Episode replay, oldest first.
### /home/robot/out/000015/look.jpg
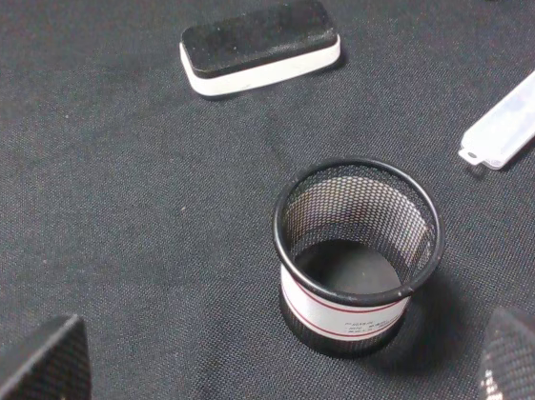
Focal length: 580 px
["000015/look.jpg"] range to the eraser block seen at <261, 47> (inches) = 18.3
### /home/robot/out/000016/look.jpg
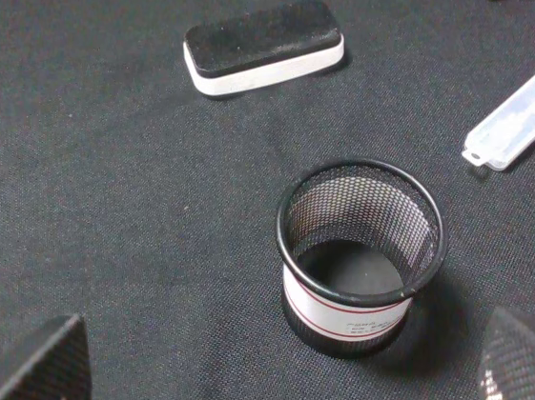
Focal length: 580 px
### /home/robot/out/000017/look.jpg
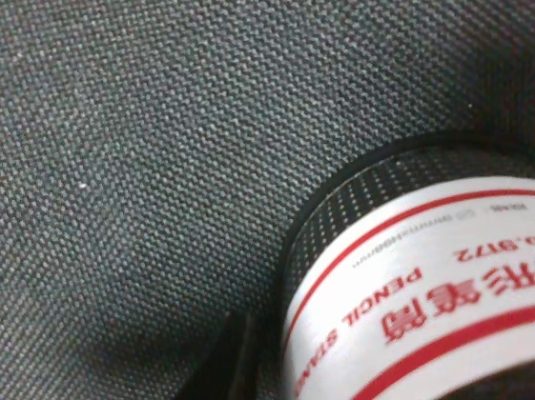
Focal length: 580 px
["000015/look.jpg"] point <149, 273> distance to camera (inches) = 15.1
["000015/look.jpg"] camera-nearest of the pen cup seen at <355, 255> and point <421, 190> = point <421, 190>
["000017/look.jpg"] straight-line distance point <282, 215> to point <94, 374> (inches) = 2.5
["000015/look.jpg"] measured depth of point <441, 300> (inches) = 14.4
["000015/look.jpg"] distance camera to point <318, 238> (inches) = 14.9
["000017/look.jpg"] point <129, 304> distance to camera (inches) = 5.6
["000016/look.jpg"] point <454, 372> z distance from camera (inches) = 13.4
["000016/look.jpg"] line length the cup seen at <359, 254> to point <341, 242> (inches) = 0.5
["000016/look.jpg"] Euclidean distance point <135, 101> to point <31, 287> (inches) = 6.7
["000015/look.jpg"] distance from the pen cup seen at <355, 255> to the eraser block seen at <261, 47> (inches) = 7.5
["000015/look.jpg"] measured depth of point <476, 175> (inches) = 16.4
